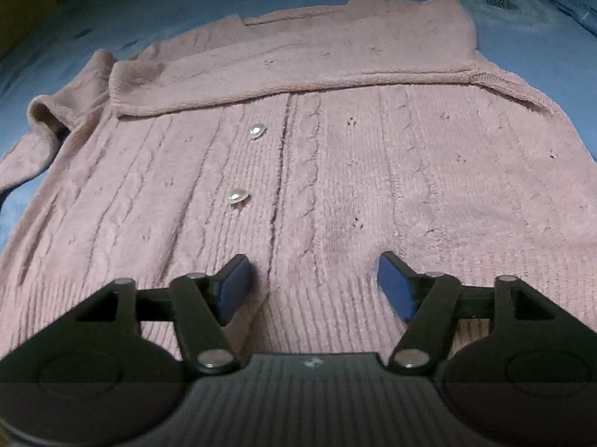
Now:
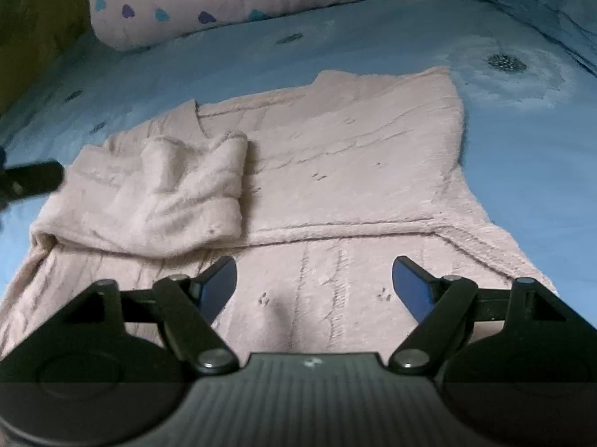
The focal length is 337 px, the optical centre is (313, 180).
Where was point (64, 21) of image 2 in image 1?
out of view
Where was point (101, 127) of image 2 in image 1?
[134, 43]
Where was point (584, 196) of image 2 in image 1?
[569, 80]
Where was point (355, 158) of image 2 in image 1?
[404, 40]
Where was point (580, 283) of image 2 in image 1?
[577, 122]
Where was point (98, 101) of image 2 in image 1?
[118, 31]
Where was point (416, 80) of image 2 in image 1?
[436, 2]
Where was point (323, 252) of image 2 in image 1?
[393, 92]
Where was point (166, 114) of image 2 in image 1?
[212, 24]
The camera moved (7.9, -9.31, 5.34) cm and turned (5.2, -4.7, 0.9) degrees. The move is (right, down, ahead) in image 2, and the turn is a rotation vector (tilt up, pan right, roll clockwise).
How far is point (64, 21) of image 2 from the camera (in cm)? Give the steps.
Same point in image 1: out of view, so can't triangulate
Estimated depth: about 105.7 cm
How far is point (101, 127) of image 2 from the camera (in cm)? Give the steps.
Same point in image 1: (134, 43)
Lens distortion: too large to triangulate
Estimated depth: about 45.7 cm
